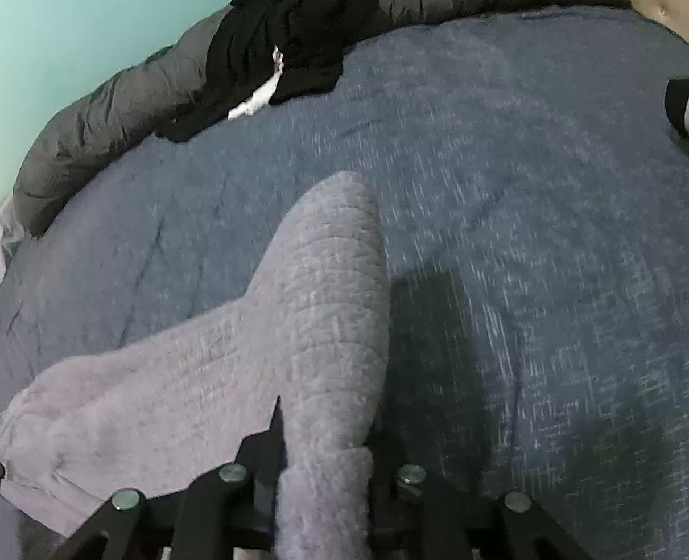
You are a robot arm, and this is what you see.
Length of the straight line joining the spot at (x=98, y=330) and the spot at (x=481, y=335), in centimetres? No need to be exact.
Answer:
About 44 centimetres.
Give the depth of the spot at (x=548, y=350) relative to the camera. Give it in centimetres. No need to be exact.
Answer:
Roughly 19 centimetres from the viewpoint.
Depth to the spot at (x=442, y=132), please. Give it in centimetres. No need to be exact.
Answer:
I'd estimate 34 centimetres.
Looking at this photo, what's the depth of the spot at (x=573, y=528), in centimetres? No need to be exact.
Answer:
12 centimetres.
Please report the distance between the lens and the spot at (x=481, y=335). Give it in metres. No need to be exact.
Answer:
It's roughly 0.21 metres from the lens.
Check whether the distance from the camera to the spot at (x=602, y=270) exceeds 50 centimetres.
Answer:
no
